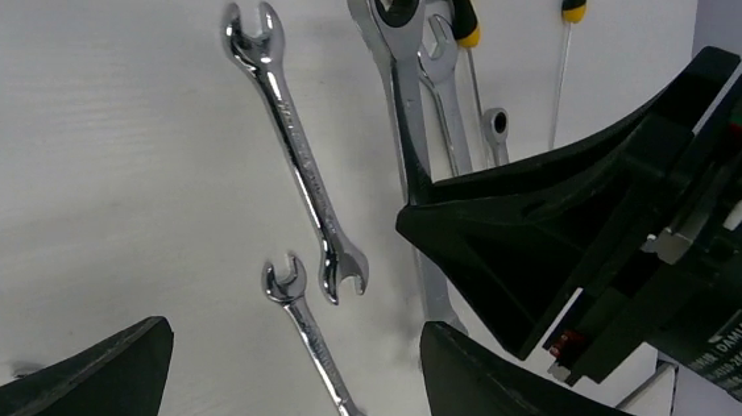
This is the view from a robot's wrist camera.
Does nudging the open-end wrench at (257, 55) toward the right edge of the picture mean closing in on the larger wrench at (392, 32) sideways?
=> Yes
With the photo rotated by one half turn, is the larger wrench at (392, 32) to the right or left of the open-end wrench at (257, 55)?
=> Left
